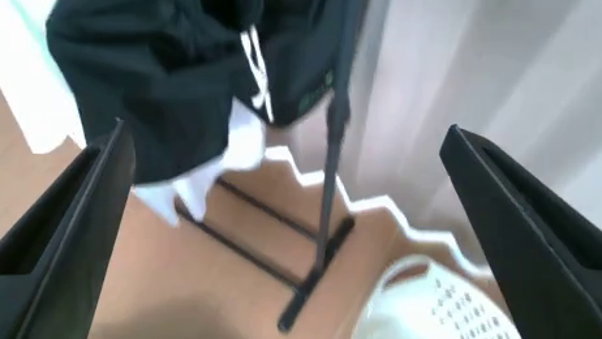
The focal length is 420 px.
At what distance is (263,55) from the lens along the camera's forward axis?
2.120 feet

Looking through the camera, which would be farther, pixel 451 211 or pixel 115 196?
pixel 451 211

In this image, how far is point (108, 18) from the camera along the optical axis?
0.442 m

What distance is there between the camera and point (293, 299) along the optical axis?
1192 mm

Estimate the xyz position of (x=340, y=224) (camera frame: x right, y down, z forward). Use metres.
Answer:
(0.115, 0.169, 1.323)

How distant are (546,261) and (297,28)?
2.025ft

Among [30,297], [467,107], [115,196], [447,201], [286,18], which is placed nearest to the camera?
[30,297]

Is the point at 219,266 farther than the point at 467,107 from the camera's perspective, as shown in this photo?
Yes

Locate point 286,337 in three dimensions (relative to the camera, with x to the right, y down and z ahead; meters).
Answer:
(-0.046, 0.456, 1.158)

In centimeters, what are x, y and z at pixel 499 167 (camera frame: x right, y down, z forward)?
(6.1, -0.1, 13.7)

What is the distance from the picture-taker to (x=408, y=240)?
1.306 metres

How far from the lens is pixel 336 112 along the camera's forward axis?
579 mm

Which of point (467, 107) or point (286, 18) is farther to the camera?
point (467, 107)

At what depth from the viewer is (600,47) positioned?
0.626m

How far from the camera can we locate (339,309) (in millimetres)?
1199

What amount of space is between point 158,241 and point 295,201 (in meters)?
0.449

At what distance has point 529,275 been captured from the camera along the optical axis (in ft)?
0.366

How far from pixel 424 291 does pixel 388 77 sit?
19.79 inches

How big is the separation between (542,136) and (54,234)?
2.842 ft

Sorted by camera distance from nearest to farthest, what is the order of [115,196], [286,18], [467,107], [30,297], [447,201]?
[30,297] → [115,196] → [286,18] → [467,107] → [447,201]

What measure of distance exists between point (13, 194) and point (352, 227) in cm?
124.2

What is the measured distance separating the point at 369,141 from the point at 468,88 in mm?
306

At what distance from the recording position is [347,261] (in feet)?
4.162
